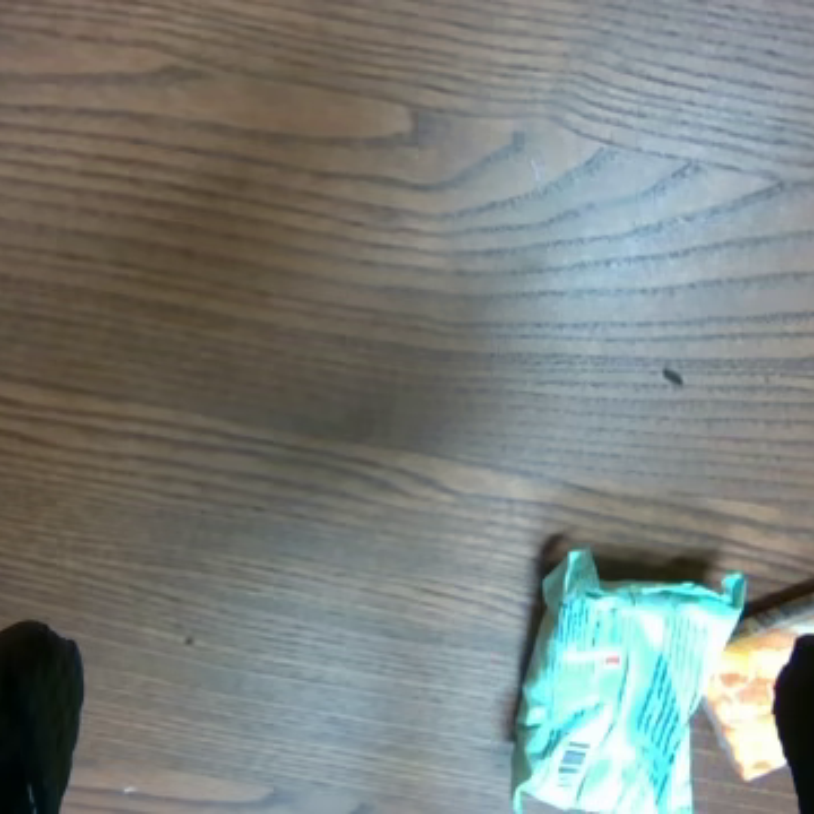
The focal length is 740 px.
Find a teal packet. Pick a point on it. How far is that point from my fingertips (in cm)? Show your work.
Where the fingertips would meet: at (414, 669), depth ~ 9.5 cm
Teal packet: at (631, 634), depth ~ 26.8 cm
Forward = object depth - fingertip depth = 26.8 - 9.5 = 17.3 cm
Right of the fingertips ~ 7.8 cm
Down from the fingertips ~ 4.8 cm
Total distance = sqrt(forward**2 + right**2 + down**2) = sqrt(17.3**2 + 7.8**2 + 4.8**2) = 19.6 cm
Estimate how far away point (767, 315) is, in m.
0.27
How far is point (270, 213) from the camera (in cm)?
26.1
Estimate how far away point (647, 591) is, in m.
0.26
